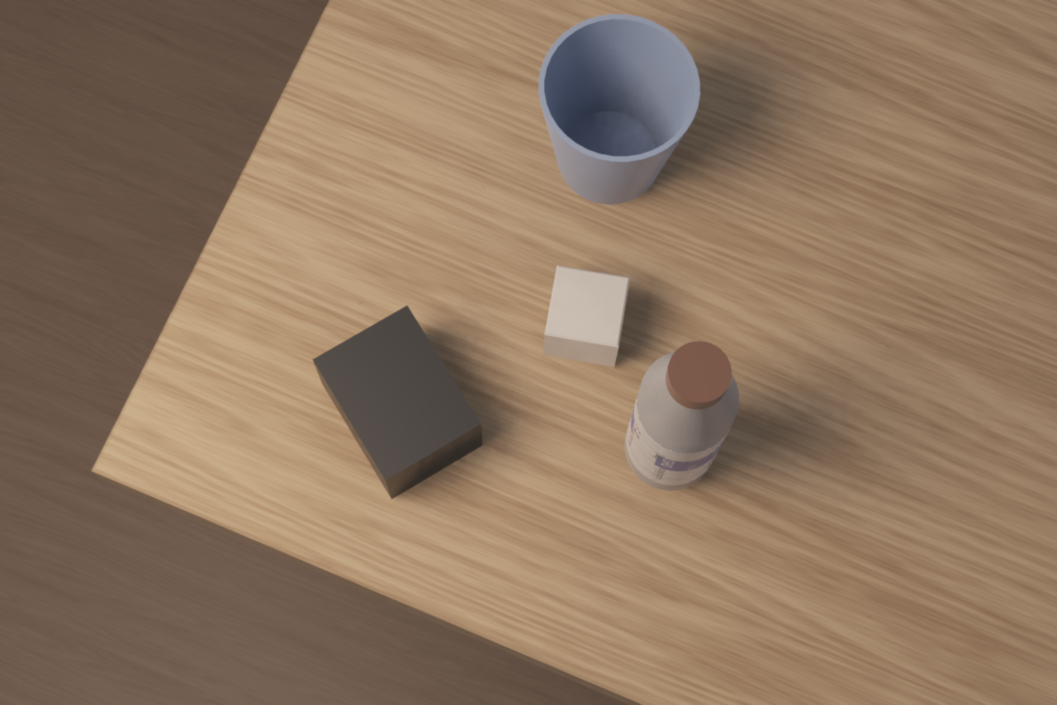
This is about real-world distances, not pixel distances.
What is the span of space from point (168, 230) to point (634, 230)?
835 mm

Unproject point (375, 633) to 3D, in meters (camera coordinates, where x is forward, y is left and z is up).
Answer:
(1.571, 0.144, -0.265)

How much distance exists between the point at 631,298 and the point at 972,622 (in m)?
0.26

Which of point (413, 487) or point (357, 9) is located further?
point (357, 9)

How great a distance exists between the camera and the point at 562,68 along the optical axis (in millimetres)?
917

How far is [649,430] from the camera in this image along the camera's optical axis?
0.83m

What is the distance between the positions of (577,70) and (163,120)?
0.89m

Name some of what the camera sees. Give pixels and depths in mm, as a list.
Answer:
- block (400, 401): 884 mm
- bottle (681, 416): 803 mm

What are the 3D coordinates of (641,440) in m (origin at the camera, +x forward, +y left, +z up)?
(0.859, -0.058, -0.045)

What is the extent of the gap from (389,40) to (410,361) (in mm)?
220

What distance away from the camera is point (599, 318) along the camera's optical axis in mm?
908

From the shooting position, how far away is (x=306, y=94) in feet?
3.24

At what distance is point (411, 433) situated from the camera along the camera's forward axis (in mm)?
879

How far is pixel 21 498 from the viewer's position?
160.4cm

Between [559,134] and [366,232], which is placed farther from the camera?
[366,232]

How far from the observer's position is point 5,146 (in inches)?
67.19

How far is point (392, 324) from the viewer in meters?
0.90

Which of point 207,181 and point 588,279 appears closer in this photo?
point 588,279
